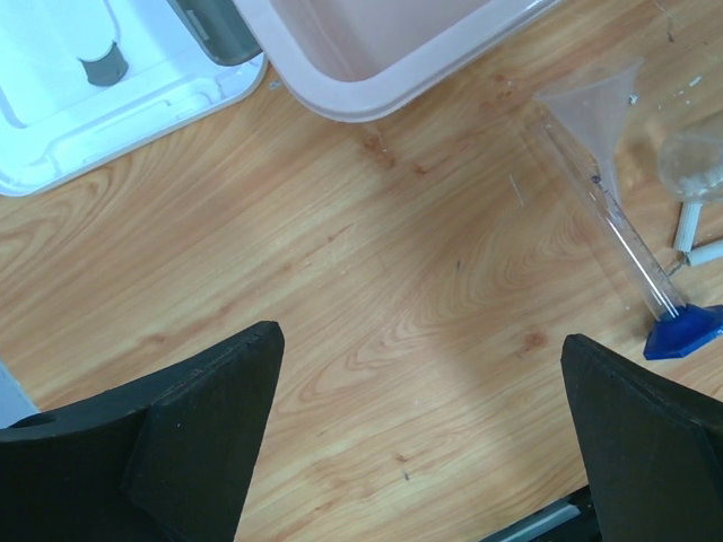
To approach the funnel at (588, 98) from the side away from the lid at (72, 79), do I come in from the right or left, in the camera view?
right
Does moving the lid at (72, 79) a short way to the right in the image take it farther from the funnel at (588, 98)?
no
